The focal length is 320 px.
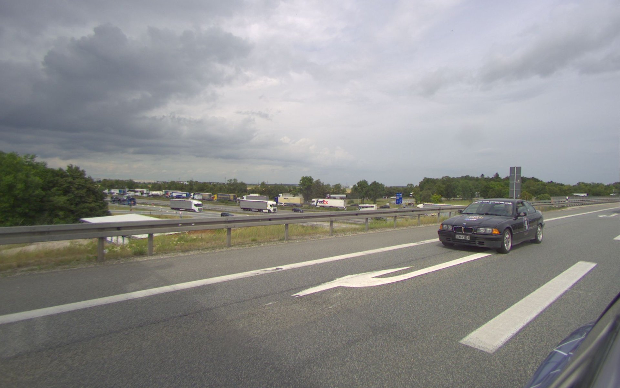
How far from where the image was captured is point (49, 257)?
7925 millimetres

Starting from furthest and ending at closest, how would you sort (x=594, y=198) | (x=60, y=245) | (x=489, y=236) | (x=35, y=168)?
(x=35, y=168) > (x=594, y=198) > (x=60, y=245) > (x=489, y=236)

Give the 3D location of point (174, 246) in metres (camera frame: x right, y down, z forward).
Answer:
(-3.65, 1.49, 8.89)

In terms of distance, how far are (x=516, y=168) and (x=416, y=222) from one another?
672 inches

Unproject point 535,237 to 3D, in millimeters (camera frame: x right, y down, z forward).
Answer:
(7017, 1395, 9789)

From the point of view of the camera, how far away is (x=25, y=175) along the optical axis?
6708 cm

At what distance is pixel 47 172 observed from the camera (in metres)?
73.9

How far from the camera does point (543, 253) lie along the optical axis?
789 centimetres

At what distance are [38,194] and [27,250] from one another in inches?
2947

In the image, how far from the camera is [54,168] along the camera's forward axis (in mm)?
75931

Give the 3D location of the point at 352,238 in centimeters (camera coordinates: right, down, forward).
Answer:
(147, 146, 1008)

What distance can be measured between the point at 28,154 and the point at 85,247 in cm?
8586

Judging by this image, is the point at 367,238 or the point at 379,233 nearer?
the point at 367,238

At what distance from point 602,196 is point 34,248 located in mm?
76094

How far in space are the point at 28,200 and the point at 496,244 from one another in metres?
87.6

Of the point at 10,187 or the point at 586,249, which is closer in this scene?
the point at 586,249

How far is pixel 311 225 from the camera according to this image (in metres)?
14.1

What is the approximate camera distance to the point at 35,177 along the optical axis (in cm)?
6706

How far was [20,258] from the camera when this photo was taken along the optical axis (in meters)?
7.86

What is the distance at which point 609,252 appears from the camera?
7.99 m

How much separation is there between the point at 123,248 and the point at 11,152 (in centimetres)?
8059

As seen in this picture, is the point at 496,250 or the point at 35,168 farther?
the point at 35,168

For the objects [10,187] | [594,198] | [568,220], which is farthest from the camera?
[10,187]
